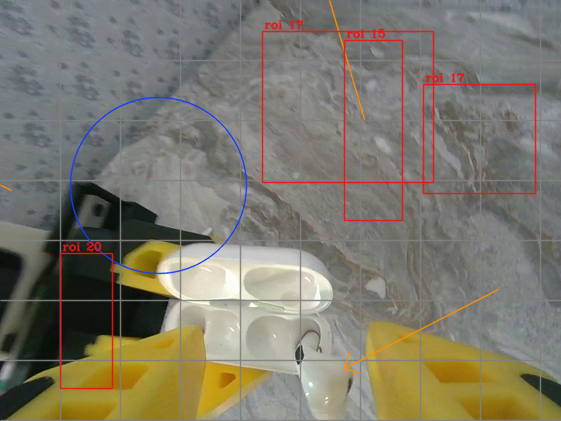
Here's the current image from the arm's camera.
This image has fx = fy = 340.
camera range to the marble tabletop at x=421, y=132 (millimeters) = 409
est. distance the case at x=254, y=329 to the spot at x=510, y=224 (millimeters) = 307
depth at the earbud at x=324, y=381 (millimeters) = 101
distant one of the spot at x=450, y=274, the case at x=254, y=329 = spot at x=450, y=274
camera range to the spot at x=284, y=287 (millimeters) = 111
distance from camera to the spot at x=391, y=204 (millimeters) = 376
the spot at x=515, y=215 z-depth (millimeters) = 323
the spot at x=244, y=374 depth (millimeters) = 120
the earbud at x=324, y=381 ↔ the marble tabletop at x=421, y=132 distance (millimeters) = 373
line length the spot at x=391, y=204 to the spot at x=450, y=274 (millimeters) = 95
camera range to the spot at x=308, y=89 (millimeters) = 521
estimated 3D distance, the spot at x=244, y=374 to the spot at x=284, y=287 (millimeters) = 37
